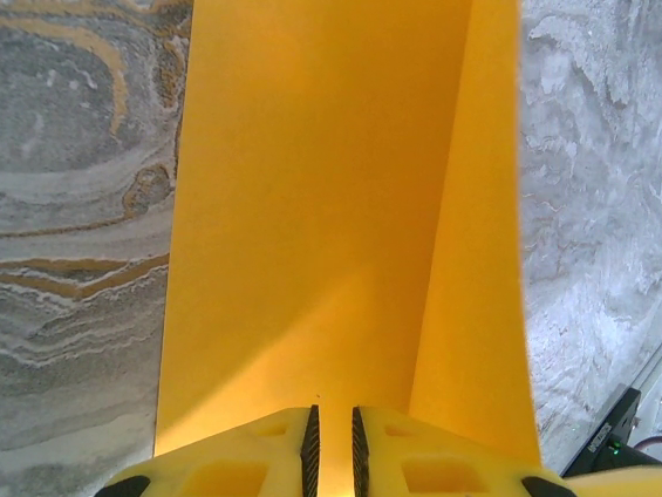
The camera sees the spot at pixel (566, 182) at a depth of 209 mm.
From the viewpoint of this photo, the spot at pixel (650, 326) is 445 mm away.
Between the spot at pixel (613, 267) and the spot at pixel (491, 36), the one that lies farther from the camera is the spot at pixel (613, 267).
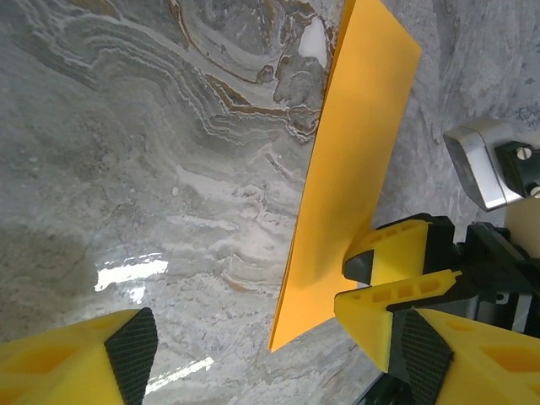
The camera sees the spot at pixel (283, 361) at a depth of 199 mm.
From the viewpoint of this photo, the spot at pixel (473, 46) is 321 mm away.
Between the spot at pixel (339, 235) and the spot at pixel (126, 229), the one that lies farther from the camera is the spot at pixel (339, 235).
